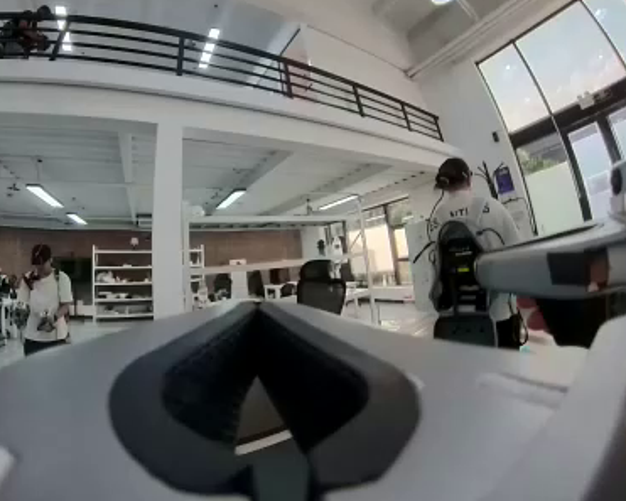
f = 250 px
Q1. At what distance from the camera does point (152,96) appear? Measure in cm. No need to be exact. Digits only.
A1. 147

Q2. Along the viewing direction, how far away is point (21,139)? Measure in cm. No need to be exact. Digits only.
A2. 139

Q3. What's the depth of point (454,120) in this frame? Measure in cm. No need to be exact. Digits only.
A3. 469

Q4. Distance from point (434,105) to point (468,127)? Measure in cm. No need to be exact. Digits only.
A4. 94

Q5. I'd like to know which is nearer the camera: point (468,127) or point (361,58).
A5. point (361,58)

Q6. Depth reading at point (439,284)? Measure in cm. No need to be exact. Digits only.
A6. 124

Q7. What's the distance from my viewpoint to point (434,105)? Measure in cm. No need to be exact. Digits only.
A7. 492

